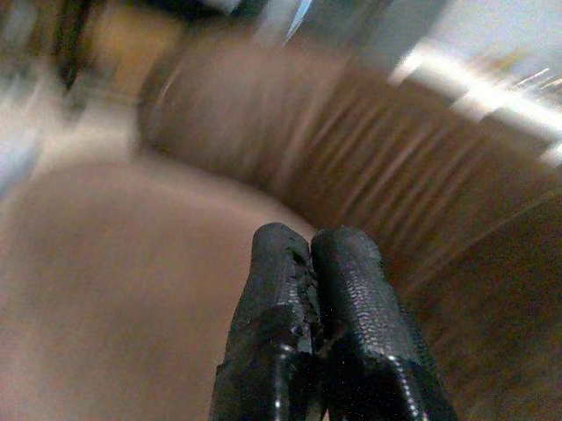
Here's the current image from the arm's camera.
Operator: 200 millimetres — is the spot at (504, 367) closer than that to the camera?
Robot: no
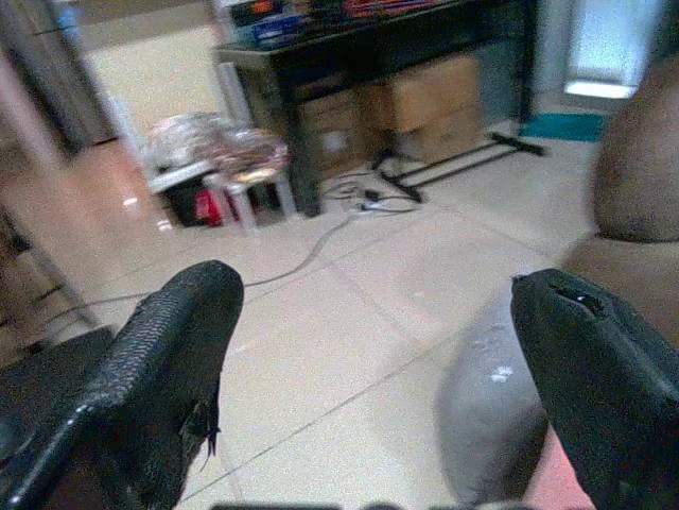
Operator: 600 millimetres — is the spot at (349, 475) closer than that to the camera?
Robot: no
